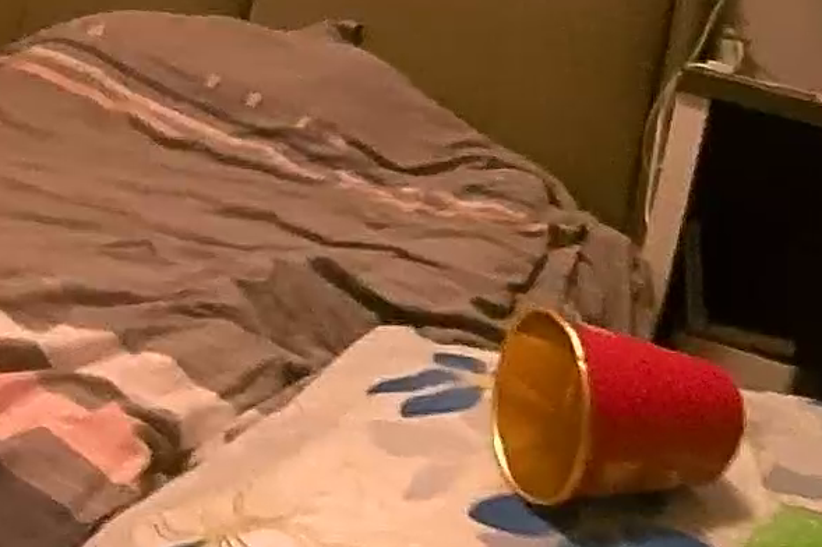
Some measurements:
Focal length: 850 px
- Does the red paper cup measure wider than 2.6 cm? (yes/no)
- Yes
- Which direction must the red paper cup be moved, horizontally, to be centred in the photograph?
- Left
